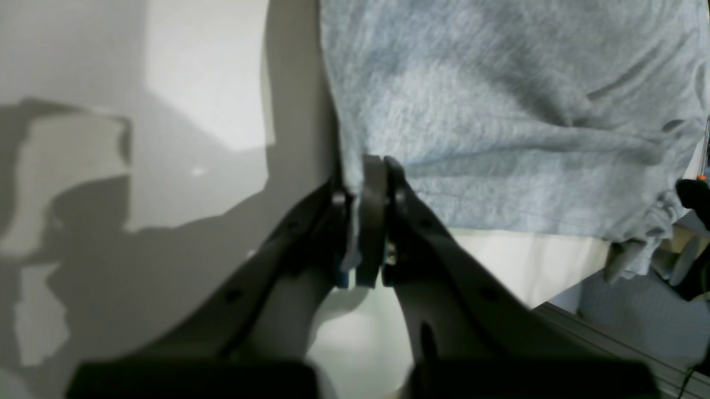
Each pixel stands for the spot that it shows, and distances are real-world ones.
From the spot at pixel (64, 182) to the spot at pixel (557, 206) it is 11.7 inches.
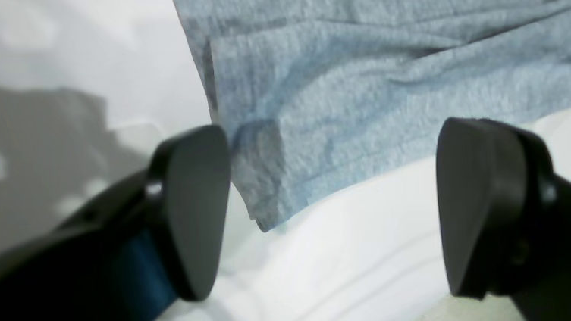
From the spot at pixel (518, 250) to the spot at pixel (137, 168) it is 7.6 inches.
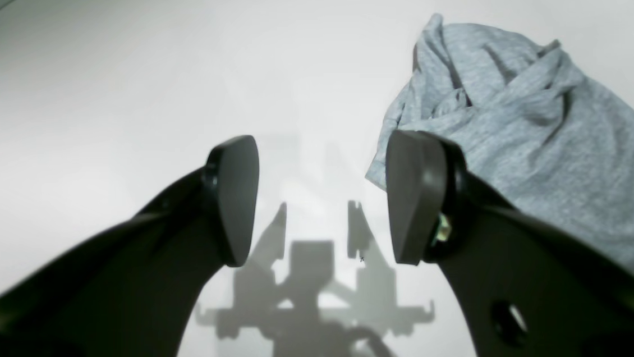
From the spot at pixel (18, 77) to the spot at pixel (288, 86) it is 10.5 inches.
